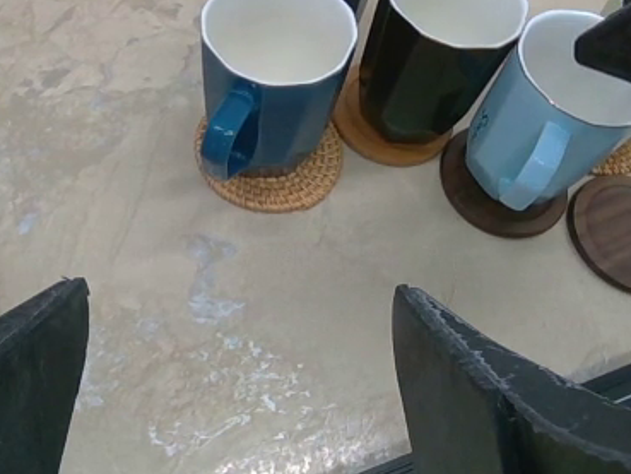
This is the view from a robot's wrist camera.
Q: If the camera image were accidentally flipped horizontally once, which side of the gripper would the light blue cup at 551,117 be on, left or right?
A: left
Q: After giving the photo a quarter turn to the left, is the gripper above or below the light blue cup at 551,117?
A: below
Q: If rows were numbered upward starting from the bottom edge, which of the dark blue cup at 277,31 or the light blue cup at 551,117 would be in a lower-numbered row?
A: the light blue cup
